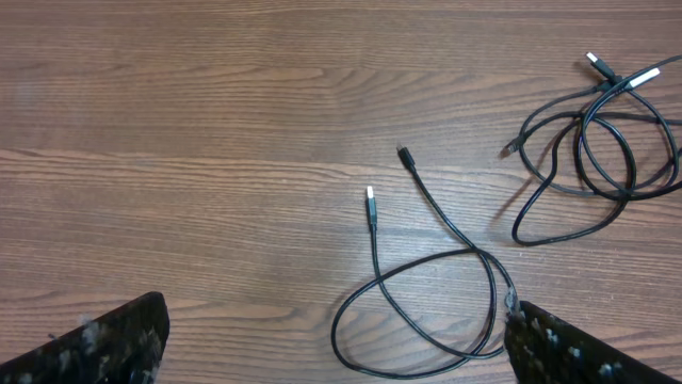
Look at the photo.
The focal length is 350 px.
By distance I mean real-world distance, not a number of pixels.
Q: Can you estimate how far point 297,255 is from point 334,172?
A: Approx. 10.2 centimeters
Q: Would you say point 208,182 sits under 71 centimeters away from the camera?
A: Yes
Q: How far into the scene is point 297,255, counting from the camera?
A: Approx. 38.0 centimeters
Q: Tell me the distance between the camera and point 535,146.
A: Approx. 39.5 centimeters
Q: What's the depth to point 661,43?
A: Approx. 41.7 centimeters
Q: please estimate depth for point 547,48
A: Approx. 42.3 centimeters
